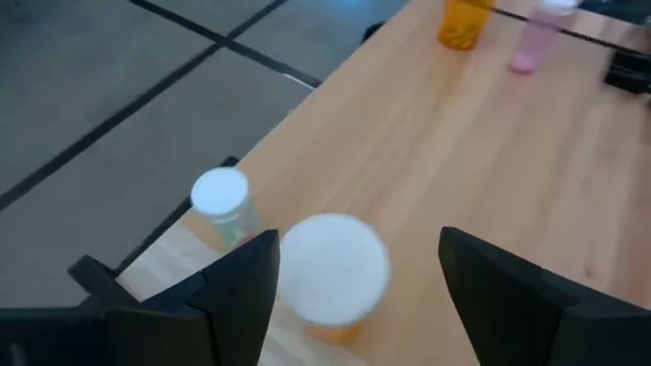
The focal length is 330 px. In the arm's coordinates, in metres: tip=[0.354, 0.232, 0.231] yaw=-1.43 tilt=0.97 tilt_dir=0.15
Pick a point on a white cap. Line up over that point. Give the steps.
White cap: pixel (336, 265)
Where the gripper would land: (355, 266)
Gap right in the picture ~ -0.007 m
Gap up in the picture ~ 0.000 m
Picture right, in the arm's axes = (cos(yaw), sin(yaw)) = (cos(-1.43), sin(-1.43)) = (0.140, -0.990)
Picture up, in the arm's axes = (-sin(yaw), cos(yaw)) = (0.990, 0.140)
Move = gap right * picture right + gap up * picture up = -0.007 * (0.140, -0.990) + 0.000 * (0.990, 0.140) = (-0.001, 0.007) m
Goal = tip + move = (0.354, 0.232) + (-0.001, 0.007) = (0.353, 0.239) m
Distance to move = sqrt((-0.001)**2 + 0.007**2) = 0.007 m
Lined up already (within 0.02 m)? 0.007 < 0.02, so yes
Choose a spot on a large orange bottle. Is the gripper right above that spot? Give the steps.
Large orange bottle: pixel (466, 28)
Where the gripper would land: (355, 266)
Gap right in the picture ~ 0.113 m
Gap up in the picture ~ 0.239 m
Picture right, in the arm's axes = (cos(yaw), sin(yaw)) = (cos(-1.43), sin(-1.43)) = (0.140, -0.990)
Picture up, in the arm's axes = (-sin(yaw), cos(yaw)) = (0.990, 0.140)
Move = gap right * picture right + gap up * picture up = 0.113 * (0.140, -0.990) + 0.239 * (0.990, 0.140) = (0.252, -0.078) m
Goal = tip + move = (0.354, 0.232) + (0.252, -0.078) = (0.606, 0.154) m
Distance to move = sqrt(0.252**2 + (-0.078)**2) = 0.264 m
Lined up (within 0.02 m)? 0.264 >= 0.02, so no
